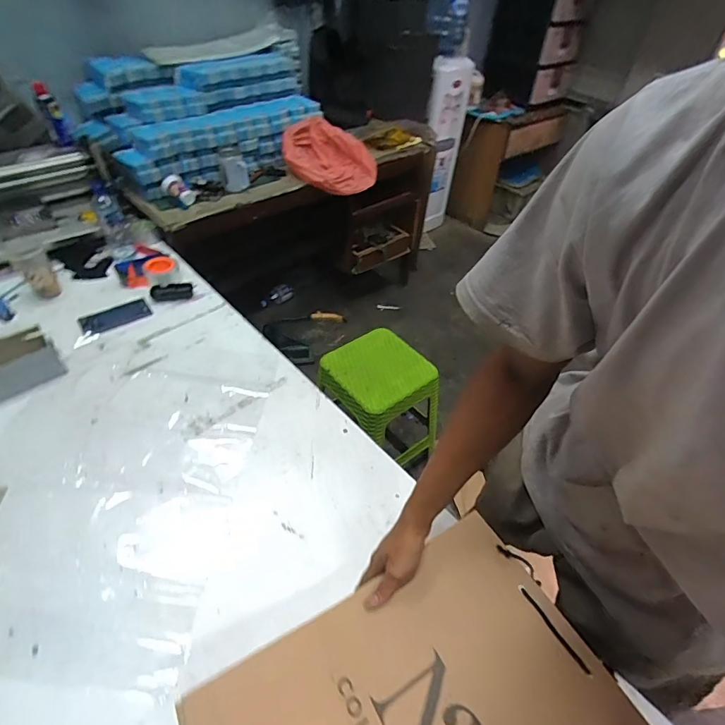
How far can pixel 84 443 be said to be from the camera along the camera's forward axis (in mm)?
842

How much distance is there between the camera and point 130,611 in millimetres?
635

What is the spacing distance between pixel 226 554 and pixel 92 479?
1.039 feet

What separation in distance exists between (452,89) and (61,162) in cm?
203.8

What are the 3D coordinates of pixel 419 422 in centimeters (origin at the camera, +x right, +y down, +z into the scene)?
(24.1, 25.3, 174.0)

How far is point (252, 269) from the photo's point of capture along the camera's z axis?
198.1cm

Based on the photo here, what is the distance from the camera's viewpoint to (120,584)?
0.661 metres

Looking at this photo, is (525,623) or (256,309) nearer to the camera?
(525,623)

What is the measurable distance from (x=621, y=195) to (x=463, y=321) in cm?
178.8

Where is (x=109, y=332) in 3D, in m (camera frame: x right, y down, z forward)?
(-0.643, -0.076, 1.055)

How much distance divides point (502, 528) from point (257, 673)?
520 millimetres

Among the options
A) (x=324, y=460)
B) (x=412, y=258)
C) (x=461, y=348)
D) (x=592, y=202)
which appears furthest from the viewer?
(x=412, y=258)

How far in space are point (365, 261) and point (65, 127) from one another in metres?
1.251

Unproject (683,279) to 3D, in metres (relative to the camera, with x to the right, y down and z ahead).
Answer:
(0.179, -0.046, 0.231)

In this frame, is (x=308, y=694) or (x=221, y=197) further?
(x=221, y=197)

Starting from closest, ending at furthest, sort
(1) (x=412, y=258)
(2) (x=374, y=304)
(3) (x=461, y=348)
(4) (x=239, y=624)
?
(4) (x=239, y=624) → (3) (x=461, y=348) → (2) (x=374, y=304) → (1) (x=412, y=258)

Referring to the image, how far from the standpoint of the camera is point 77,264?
125.4cm

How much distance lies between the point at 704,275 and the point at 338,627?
546mm

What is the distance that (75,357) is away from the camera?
38.80 inches

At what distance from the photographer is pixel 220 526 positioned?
2.378ft

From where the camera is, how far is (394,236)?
2085 mm

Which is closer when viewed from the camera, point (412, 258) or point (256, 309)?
point (256, 309)

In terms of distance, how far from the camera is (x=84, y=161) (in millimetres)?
1319
